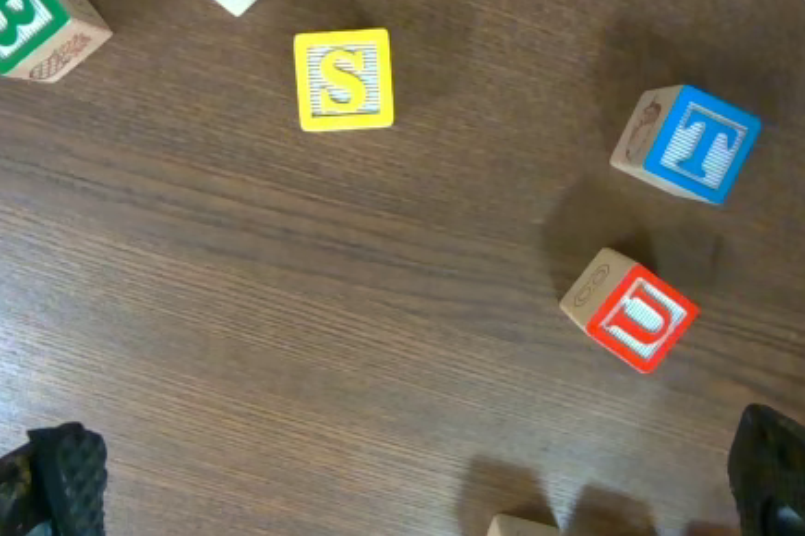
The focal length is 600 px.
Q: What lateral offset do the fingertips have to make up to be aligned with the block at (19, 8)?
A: 11.8 cm left, roughly.
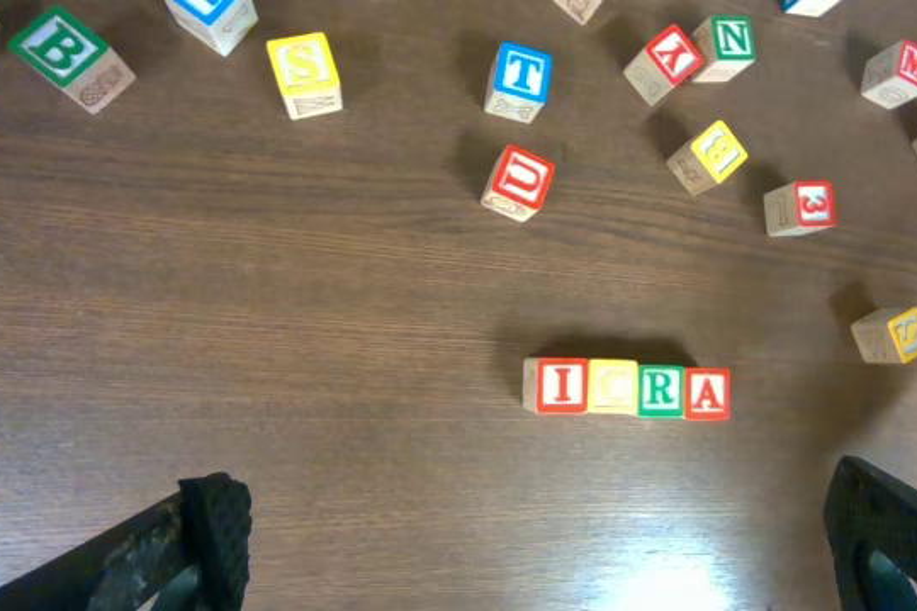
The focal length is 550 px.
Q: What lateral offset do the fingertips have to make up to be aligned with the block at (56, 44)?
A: 21.8 cm left, roughly.
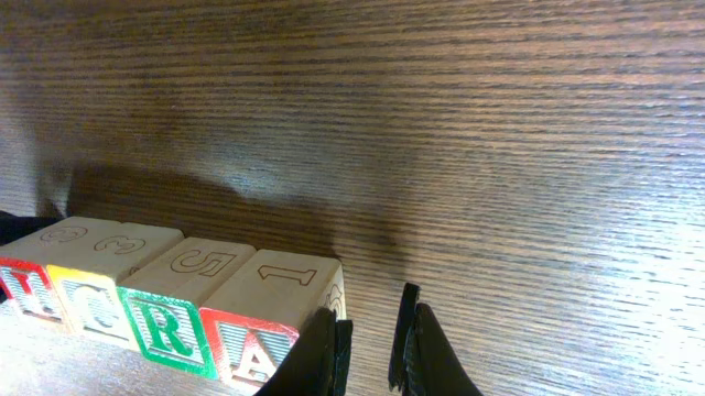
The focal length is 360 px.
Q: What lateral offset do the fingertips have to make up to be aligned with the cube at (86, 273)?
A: 7.9 cm left, roughly.
